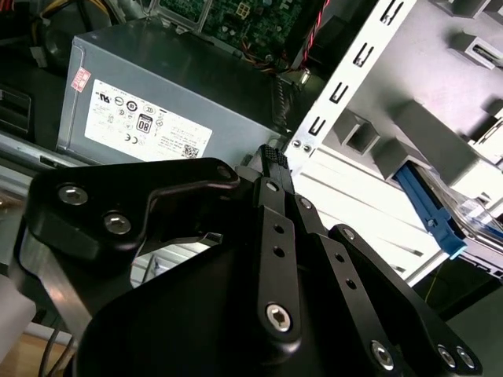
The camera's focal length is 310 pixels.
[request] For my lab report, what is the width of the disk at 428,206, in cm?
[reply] 2.2 cm
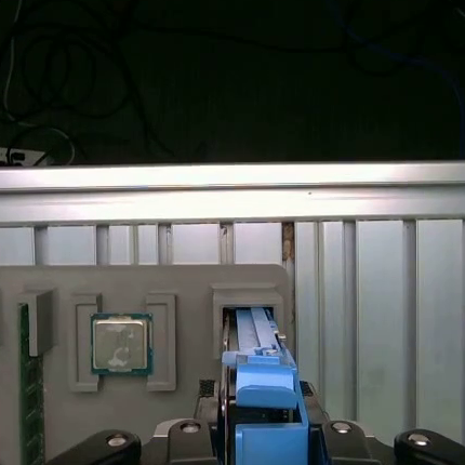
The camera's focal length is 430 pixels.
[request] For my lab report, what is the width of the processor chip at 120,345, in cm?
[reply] 3.6 cm
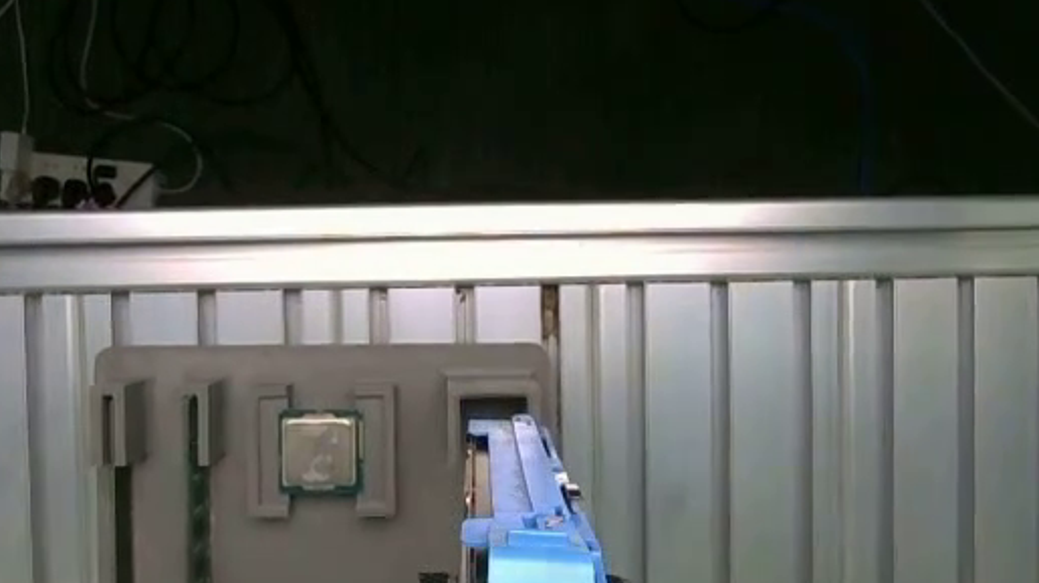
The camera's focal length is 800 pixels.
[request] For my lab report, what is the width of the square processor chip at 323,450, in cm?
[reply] 3.7 cm
